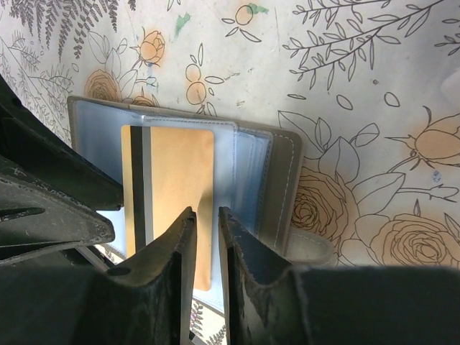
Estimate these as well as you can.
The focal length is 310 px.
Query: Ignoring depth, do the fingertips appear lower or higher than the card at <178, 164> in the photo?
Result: lower
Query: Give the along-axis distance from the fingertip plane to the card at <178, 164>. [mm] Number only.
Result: 22
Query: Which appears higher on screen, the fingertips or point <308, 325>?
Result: the fingertips
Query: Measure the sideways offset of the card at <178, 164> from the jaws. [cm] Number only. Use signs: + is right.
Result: -1.5
